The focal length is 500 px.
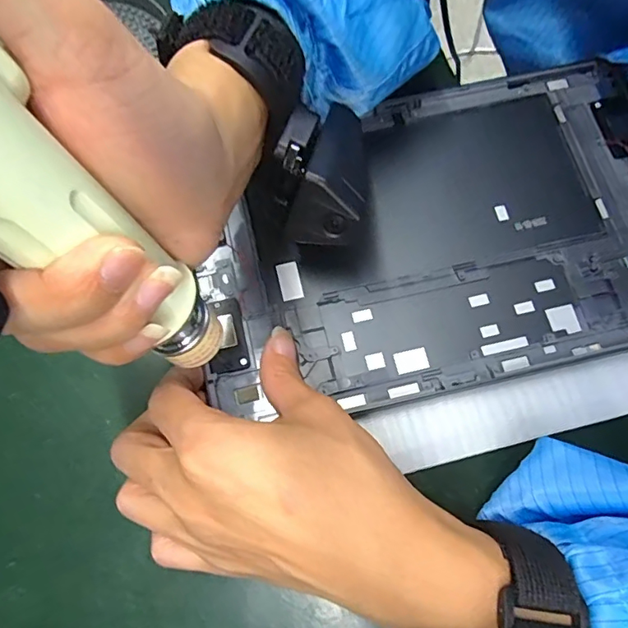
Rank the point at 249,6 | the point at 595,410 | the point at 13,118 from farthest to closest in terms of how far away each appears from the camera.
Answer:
the point at 595,410 → the point at 249,6 → the point at 13,118

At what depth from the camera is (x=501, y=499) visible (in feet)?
0.632

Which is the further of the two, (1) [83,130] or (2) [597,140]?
(2) [597,140]

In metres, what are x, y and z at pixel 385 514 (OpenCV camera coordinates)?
(0.023, 0.066, 0.155)

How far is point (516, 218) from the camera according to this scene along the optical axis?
267 mm

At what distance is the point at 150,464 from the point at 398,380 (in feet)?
0.378

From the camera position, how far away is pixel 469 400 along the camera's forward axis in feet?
0.753

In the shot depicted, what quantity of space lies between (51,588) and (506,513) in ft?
0.642

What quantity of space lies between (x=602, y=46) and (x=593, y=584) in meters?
0.288

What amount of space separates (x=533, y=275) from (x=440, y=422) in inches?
3.58

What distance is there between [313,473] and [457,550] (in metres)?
0.052

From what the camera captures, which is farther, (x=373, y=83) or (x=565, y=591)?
(x=373, y=83)

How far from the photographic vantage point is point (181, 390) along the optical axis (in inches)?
7.71

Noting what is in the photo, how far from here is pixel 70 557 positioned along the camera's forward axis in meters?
0.215

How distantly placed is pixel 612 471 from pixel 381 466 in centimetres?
8.6

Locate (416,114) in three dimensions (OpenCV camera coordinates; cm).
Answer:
(5.8, -10.9, 29.4)

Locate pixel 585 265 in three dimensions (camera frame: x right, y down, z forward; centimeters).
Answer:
(13.8, -2.4, 25.1)

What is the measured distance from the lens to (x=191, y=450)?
0.167 meters

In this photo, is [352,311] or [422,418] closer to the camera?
[422,418]

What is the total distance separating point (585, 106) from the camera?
29.0cm

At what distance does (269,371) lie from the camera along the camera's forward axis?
0.219m

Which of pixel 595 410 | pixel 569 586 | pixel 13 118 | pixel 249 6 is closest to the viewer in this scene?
pixel 13 118

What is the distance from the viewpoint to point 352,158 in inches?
9.24
